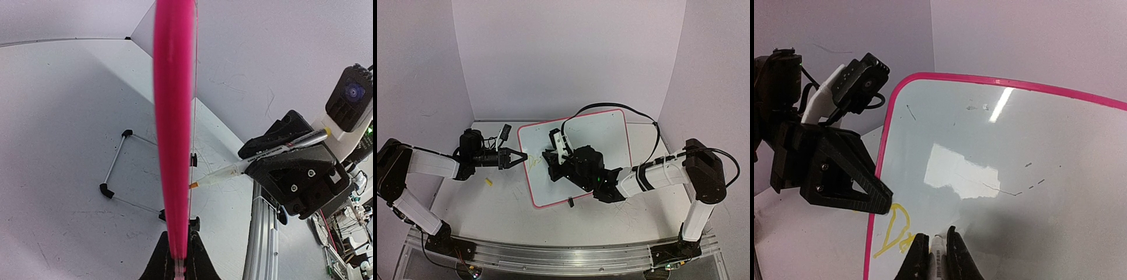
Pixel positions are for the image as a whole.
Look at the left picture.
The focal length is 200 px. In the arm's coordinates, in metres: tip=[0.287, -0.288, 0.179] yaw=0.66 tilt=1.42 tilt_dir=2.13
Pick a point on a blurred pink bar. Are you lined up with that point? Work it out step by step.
Blurred pink bar: pixel (173, 128)
Spot straight below the gripper: (94, 278)
Error right in the image ≈ -0.045 m, after correcting for the viewing angle (in raw pixels, the point is right of the landing spot)
Error up in the image ≈ -0.014 m, after correcting for the viewing angle (in raw pixels, the point is above the landing spot)
Image right, in the arm's axes = (cos(yaw), sin(yaw)) = (cos(0.66), sin(0.66)) = (0.790, 0.613)
Image up, in the arm's axes = (-sin(yaw), cos(yaw)) = (-0.613, 0.790)
Move = error right · image right + error up · image up = -0.045 · (0.790, 0.613) + (-0.014) · (-0.613, 0.790) = (-0.027, -0.039) m
Goal = tip + move = (0.287, -0.288) + (-0.027, -0.039) = (0.260, -0.327) m
Length of the move = √((-0.027)² + (-0.039)²) = 0.047 m
Lined up (within 0.02 m)? 0.047 ≥ 0.02, so no
